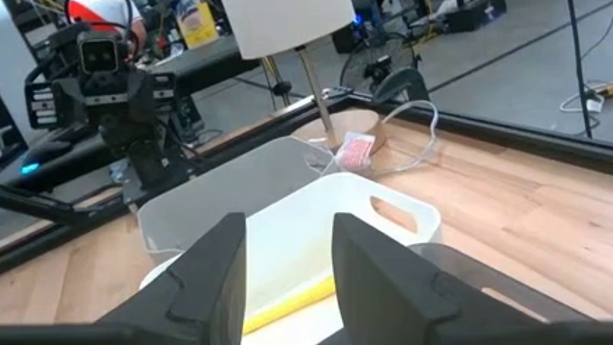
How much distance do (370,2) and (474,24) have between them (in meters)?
1.303

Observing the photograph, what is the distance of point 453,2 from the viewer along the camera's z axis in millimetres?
4134

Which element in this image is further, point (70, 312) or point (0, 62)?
point (0, 62)

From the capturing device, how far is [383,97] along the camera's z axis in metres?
0.740

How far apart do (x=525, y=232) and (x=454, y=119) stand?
23.0cm

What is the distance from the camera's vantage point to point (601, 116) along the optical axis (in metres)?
2.204

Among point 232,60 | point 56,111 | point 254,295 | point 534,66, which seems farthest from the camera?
point 534,66

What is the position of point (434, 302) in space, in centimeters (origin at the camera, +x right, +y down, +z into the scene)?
(1.8, 1.8, 6.8)

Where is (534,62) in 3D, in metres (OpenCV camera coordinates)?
(1.457, -0.719, 3.095)

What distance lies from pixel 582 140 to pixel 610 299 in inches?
7.45

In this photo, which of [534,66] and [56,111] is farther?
[534,66]

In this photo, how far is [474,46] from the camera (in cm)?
378.9

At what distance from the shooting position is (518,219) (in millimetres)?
403

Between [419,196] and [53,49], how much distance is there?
19.29 inches

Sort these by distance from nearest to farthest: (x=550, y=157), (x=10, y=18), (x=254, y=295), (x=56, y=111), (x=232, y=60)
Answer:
(x=254, y=295)
(x=550, y=157)
(x=56, y=111)
(x=232, y=60)
(x=10, y=18)

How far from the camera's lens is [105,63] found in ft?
1.790

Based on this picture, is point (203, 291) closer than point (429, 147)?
Yes

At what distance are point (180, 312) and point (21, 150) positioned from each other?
5467 mm

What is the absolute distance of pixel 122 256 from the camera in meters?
0.587

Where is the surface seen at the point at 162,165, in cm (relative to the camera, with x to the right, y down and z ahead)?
(-23.9, -1.2, 72.7)

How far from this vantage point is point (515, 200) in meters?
0.427

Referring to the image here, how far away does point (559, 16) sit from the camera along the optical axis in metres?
3.742

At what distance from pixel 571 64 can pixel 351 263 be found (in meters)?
3.215
